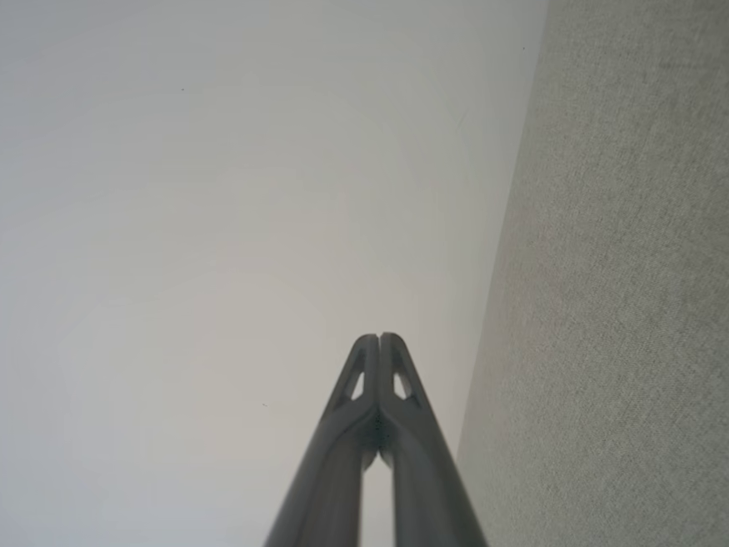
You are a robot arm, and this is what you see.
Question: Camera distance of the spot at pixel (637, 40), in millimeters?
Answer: 181

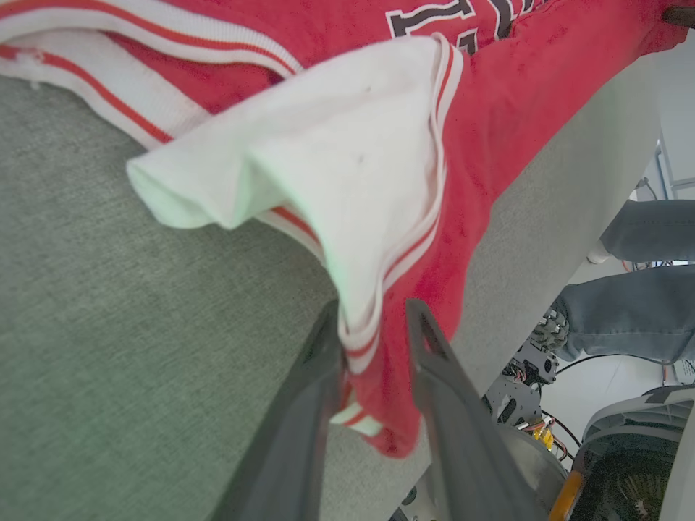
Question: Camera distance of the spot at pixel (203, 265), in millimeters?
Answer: 121

